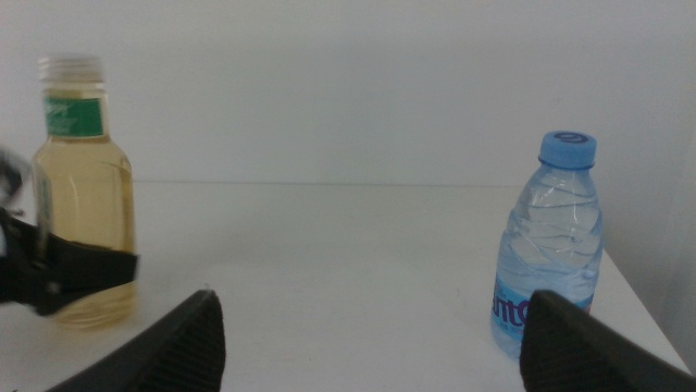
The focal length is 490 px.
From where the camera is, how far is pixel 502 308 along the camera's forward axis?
0.341 meters

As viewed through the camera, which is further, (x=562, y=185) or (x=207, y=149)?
(x=207, y=149)

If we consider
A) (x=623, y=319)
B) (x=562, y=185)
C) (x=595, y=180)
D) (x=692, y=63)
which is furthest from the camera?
(x=595, y=180)

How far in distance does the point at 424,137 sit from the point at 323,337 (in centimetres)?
32.1

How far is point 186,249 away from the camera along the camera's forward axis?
1.633ft

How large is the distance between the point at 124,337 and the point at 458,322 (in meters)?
0.262

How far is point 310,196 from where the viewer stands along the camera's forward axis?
0.616m

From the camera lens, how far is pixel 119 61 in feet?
2.001

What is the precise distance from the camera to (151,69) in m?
0.611

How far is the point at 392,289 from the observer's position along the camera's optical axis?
43.7 cm

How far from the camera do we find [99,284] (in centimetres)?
34.8

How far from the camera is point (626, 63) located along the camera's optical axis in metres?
0.560

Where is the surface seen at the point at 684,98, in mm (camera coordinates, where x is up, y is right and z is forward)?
(111, 389, 571)

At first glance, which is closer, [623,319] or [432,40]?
[623,319]

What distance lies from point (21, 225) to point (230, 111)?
1.112ft

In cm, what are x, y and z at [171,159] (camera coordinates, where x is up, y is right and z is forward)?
(4.7, -23.8, 66.4)

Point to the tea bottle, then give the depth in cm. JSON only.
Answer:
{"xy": [82, 207], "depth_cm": 34.5}

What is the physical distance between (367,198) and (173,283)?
0.255 meters

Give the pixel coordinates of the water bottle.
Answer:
(549, 245)
